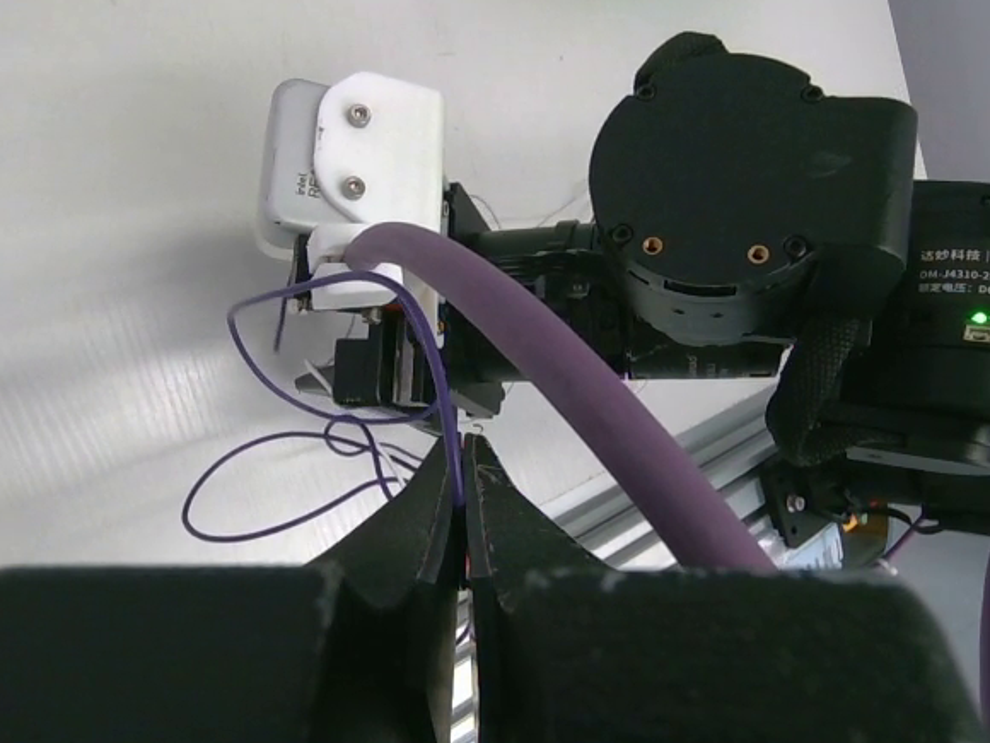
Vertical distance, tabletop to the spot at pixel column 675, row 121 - 224 mm
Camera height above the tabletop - 329 mm
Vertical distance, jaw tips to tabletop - 195 mm
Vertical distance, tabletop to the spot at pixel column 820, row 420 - 214 mm
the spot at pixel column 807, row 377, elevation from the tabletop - 220 mm
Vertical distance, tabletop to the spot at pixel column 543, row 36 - 0 mm
